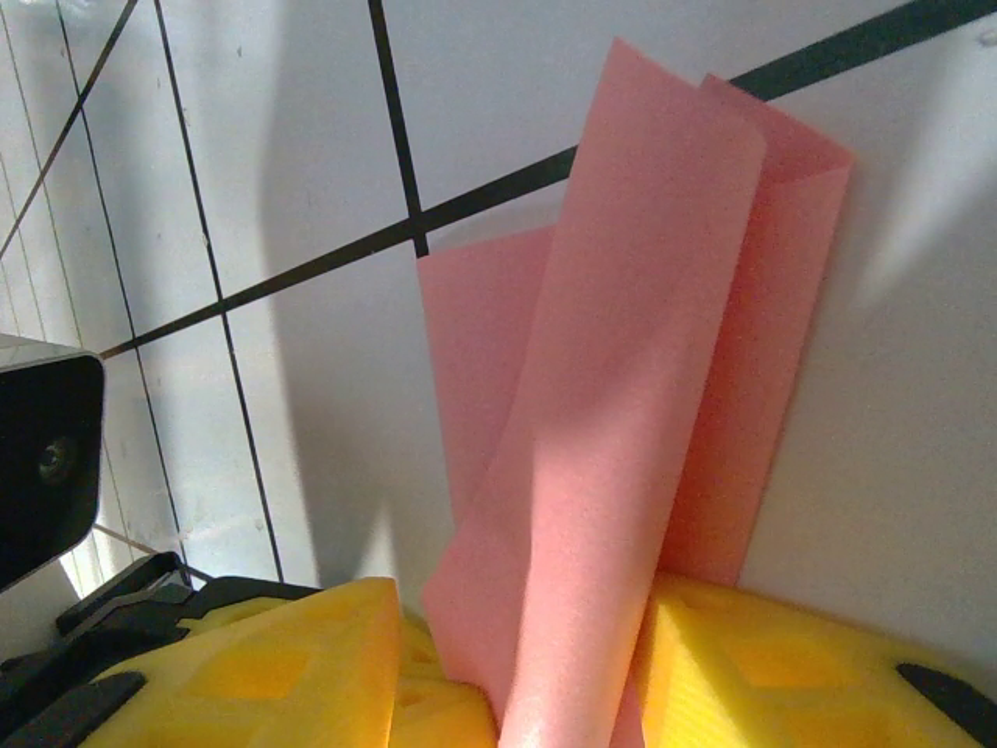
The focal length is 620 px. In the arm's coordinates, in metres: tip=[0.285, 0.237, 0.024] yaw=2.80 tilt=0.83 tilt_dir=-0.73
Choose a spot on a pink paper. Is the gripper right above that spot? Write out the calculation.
Pink paper: at (535, 596)
Spot straight below the gripper: (527, 599)
Offset right in the image ≈ 0.001 m
Offset up in the image ≈ 0.000 m
Image right, in the arm's axes = (cos(yaw), sin(yaw)) = (cos(2.80), sin(2.80)) = (-0.942, 0.335)
Image up, in the arm's axes = (-sin(yaw), cos(yaw)) = (-0.335, -0.942)
Move = offset right · image right + offset up · image up = 0.001 · (-0.942, 0.335) + 0.000 · (-0.335, -0.942) = (-0.001, 0.000) m
New position = tip + move = (0.285, 0.237) + (-0.001, 0.000) = (0.284, 0.237) m
Distance to move = √((-0.001)² + 0.000²) = 0.001 m
Lined up (within 0.02 m)? 0.001 < 0.02, so yes
